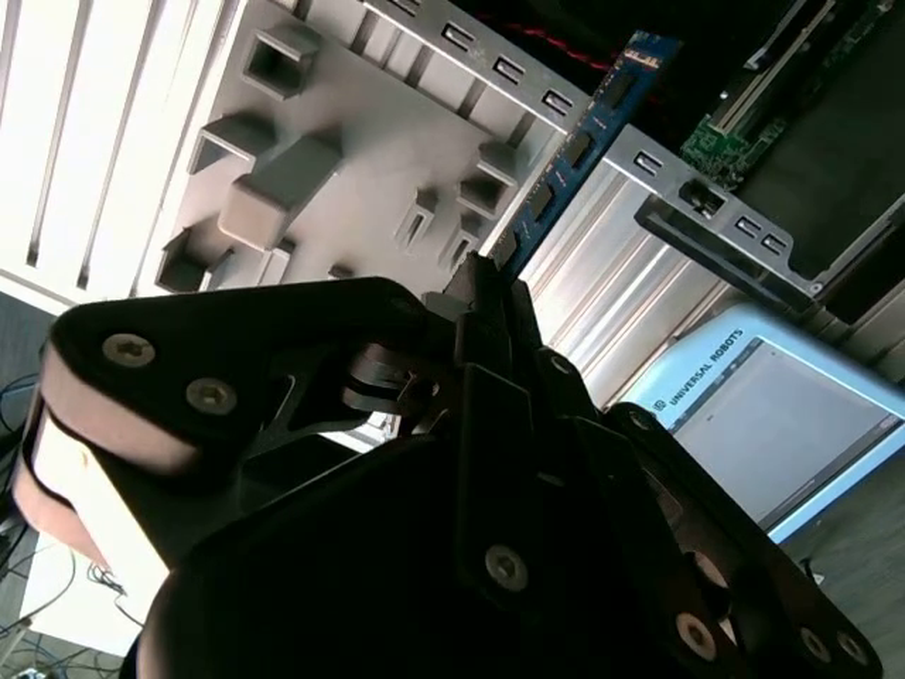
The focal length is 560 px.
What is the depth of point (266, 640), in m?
0.054
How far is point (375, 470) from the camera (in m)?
0.079
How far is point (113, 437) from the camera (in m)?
0.072
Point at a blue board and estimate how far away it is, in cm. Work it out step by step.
Location: (624, 91)
Edge pixels: (499, 267), (660, 37)
Span in the image = sqrt((660 - 499)^2 + (267 - 37)^2) = 281 px
Physical span ≈ 7.1 cm
Depth = focal length * physical span / span in the image = 560 * 7.1 / 281 = 14.1 cm
